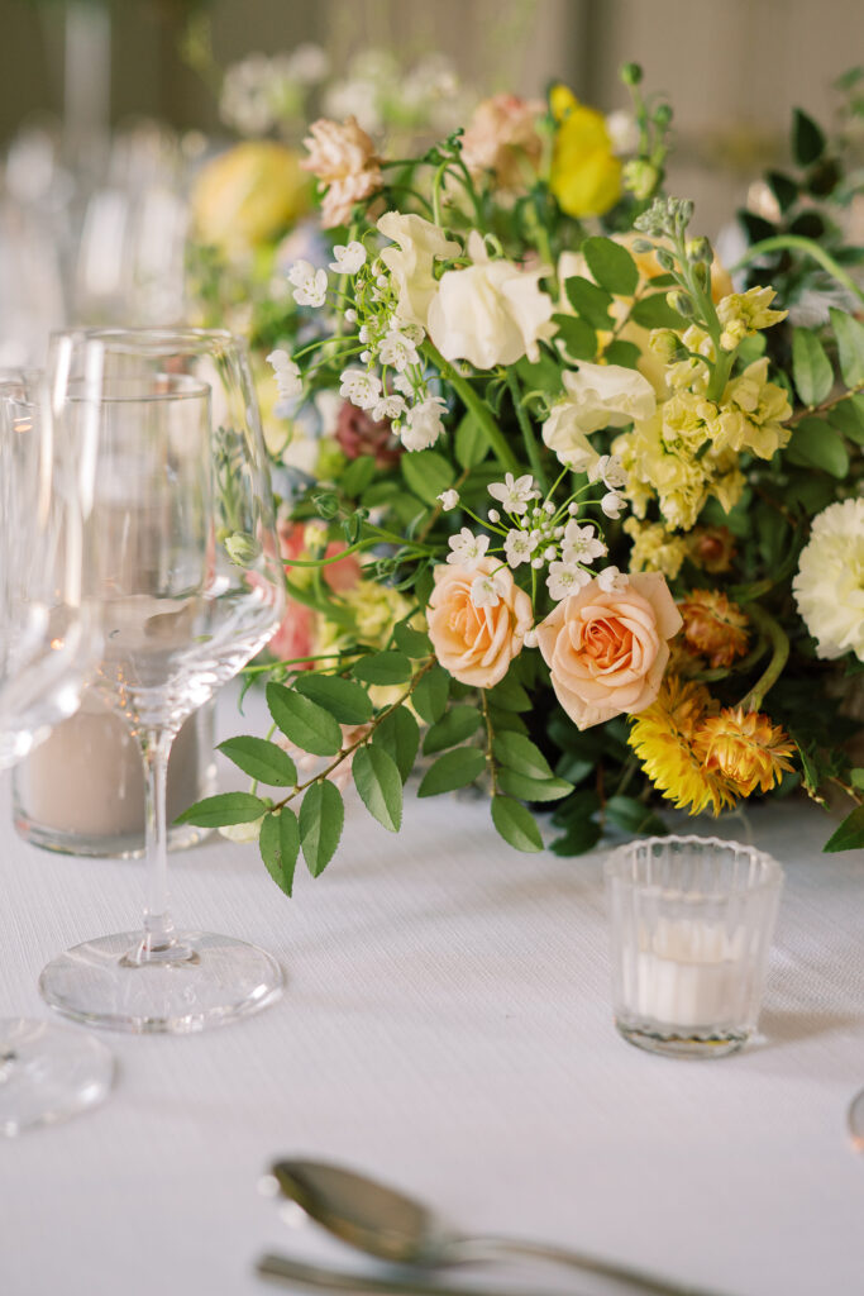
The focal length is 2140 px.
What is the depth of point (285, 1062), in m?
0.659
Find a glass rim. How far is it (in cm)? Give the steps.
Position in the image: (695, 897)
Opposite edges: (604, 863), (784, 873)
Apparent size = √((784 − 604)² + (873 − 863)²) = 180 px
Real size ≈ 5.6 cm
Depth = focal length × real size / apparent size = 2140 × 5.6 / 180 = 66.6 cm
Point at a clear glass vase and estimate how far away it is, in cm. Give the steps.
Position in the image: (109, 786)
Opposite edges: (13, 806), (213, 760)
Apparent size = √((213 − 13)² + (806 − 760)²) = 205 px
Real size ≈ 7.9 cm
Depth = focal length × real size / apparent size = 2140 × 7.9 / 205 = 82.5 cm
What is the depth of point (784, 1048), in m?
0.677
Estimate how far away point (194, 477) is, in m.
0.665
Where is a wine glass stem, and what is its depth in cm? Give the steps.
Position in the image: (157, 844)
Opposite edges: (157, 730), (157, 953)
Apparent size = 953 − 730 = 223 px
Real size ≈ 7.4 cm
Depth = focal length × real size / apparent size = 2140 × 7.4 / 223 = 71.0 cm
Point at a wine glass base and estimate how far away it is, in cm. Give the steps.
Position in the image: (161, 984)
Opposite edges: (39, 986), (282, 981)
Apparent size = √((282 − 39)² + (986 − 981)²) = 243 px
Real size ≈ 8.0 cm
Depth = focal length × real size / apparent size = 2140 × 8.0 / 243 = 70.5 cm
